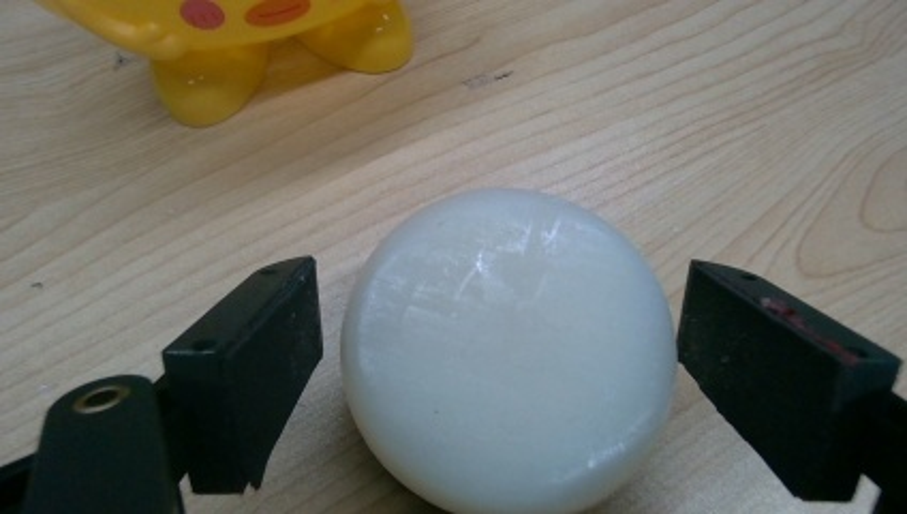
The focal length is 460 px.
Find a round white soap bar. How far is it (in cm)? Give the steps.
Location: (508, 356)
Edges: (343, 352), (674, 352)
Span in pixels = 674 - 343 = 331 px
Actual span ~ 6.2 cm
Depth = focal length * actual span / span in pixels = 460 * 6.2 / 331 = 8.6 cm
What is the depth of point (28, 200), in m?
0.14
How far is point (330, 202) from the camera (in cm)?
13.9
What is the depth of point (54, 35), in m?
0.17
